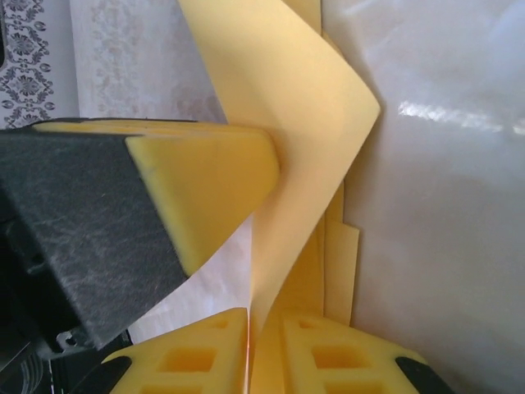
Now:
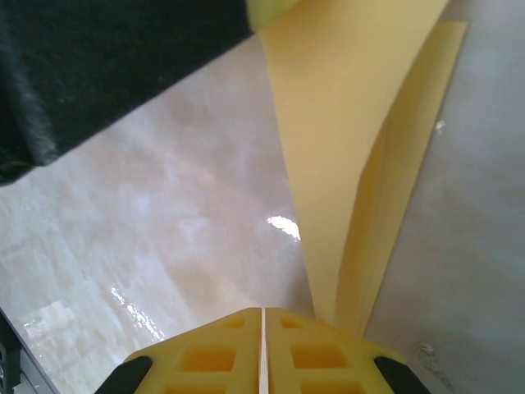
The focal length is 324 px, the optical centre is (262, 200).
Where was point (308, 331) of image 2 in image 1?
on the gripper
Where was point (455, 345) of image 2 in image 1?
out of view
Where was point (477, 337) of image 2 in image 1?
out of view
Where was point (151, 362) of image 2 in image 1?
on the gripper
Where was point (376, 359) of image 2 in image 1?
on the gripper
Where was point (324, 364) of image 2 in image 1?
on the gripper
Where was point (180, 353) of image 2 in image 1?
on the gripper
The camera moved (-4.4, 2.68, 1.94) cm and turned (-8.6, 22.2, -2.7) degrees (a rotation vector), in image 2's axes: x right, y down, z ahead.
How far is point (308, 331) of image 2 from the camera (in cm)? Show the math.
Same point in image 1: it moves with the camera, so can't triangulate
Depth ≈ 7.4 cm
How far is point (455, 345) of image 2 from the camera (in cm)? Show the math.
Same point in image 1: out of view, so can't triangulate
Depth ≈ 7.3 cm
